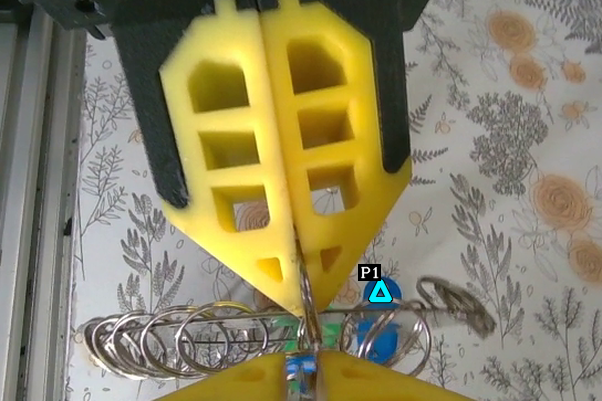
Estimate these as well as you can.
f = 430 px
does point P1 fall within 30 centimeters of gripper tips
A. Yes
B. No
A.

